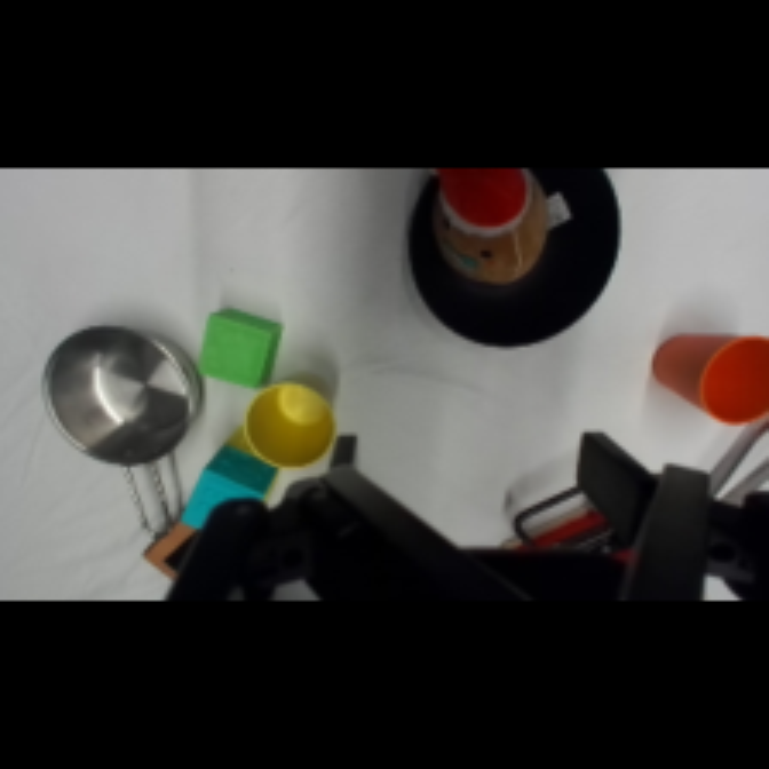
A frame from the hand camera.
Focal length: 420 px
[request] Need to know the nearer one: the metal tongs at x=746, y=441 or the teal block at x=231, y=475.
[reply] The teal block.
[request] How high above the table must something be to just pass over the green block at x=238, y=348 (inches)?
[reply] About 1.9 in.
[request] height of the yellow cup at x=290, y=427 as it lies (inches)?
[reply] About 2.5 in.
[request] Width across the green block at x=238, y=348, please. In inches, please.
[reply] About 2.5 in.
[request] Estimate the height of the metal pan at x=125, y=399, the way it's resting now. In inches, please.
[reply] About 1.7 in.
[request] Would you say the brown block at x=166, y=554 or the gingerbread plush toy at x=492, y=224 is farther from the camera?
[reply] The brown block.
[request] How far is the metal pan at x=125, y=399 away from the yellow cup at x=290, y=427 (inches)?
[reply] About 6.8 in.
